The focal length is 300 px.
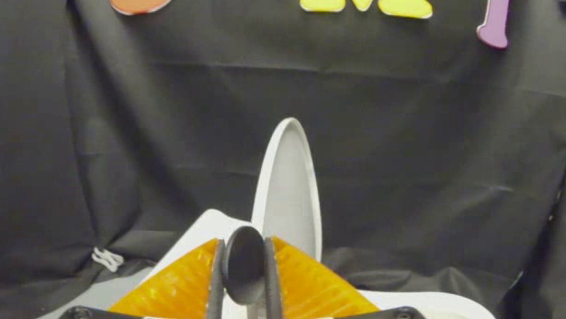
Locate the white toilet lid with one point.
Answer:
(288,180)

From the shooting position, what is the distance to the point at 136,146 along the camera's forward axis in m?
1.07

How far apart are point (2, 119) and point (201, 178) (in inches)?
31.81

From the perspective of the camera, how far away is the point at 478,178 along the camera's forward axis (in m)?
0.94

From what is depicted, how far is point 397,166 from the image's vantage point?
3.206 ft

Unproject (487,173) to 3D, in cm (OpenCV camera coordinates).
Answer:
(77.7, 8.9, 92.1)

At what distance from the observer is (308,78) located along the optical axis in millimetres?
870

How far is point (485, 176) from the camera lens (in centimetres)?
92.7

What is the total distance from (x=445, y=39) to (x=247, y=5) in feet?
2.09

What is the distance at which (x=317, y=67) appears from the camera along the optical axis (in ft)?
2.79

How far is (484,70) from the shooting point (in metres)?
0.78

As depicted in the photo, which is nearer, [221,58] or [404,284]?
[221,58]

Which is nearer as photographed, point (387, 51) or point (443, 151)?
point (387, 51)

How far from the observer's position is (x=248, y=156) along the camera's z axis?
102.3 centimetres

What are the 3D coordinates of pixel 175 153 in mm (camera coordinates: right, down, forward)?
(-392, -21, 1043)

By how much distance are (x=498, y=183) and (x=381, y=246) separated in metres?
0.55

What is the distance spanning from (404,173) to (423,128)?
193 mm
